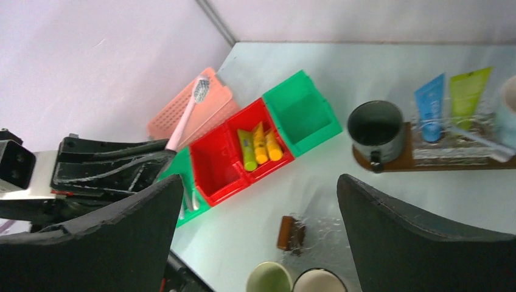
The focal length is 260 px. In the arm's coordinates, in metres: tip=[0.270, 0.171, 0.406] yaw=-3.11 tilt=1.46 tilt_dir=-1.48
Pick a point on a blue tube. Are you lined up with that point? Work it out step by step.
Blue tube: pixel (429, 93)
Where the gripper would land, going straight down: (382, 263)
Error right in the image ≈ 0.135 m
Error up in the image ≈ 0.195 m
Image right, in the arm's axes = (cos(yaw), sin(yaw)) = (cos(-3.11), sin(-3.11)) = (-1.000, -0.032)
Image up, in the arm's axes = (-sin(yaw), cos(yaw)) = (0.032, -1.000)
Move = error right × image right + error up × image up = 0.135 × (-1.000, -0.032) + 0.195 × (0.032, -1.000) = (-0.129, -0.199) m
Goal = tip + move = (0.270, 0.171) + (-0.129, -0.199) = (0.141, -0.028) m
Distance to move = √((-0.129)² + (-0.199)²) = 0.237 m
Lined up (within 0.02 m)? 0.237 ≥ 0.02, so no
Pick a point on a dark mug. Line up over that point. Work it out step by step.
Dark mug: pixel (375, 121)
Where the gripper would land, going straight down: (382, 263)
Error right in the image ≈ 0.053 m (measured in the arm's xy plane; from this camera angle, the point appears left of the landing spot)
Error up in the image ≈ 0.240 m
Image right, in the arm's axes = (cos(yaw), sin(yaw)) = (cos(-3.11), sin(-3.11)) = (-1.000, -0.032)
Image up, in the arm's axes = (-sin(yaw), cos(yaw)) = (0.032, -1.000)
Move = error right × image right + error up × image up = 0.053 × (-1.000, -0.032) + 0.240 × (0.032, -1.000) = (-0.045, -0.242) m
Goal = tip + move = (0.270, 0.171) + (-0.045, -0.242) = (0.225, -0.071) m
Distance to move = √((-0.045)² + (-0.242)²) = 0.246 m
Lined up before moving (within 0.02 m)? 0.246 ≥ 0.02, so no
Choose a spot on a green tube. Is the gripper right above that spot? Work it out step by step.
Green tube: pixel (467, 83)
Where the gripper would land, going straight down: (382, 263)
Error right in the image ≈ 0.179 m
Error up in the image ≈ 0.192 m
Image right, in the arm's axes = (cos(yaw), sin(yaw)) = (cos(-3.11), sin(-3.11)) = (-1.000, -0.032)
Image up, in the arm's axes = (-sin(yaw), cos(yaw)) = (0.032, -1.000)
Move = error right × image right + error up × image up = 0.179 × (-1.000, -0.032) + 0.192 × (0.032, -1.000) = (-0.173, -0.198) m
Goal = tip + move = (0.270, 0.171) + (-0.173, -0.198) = (0.097, -0.027) m
Distance to move = √((-0.173)² + (-0.198)²) = 0.263 m
Lined up (within 0.02 m)? 0.263 ≥ 0.02, so no
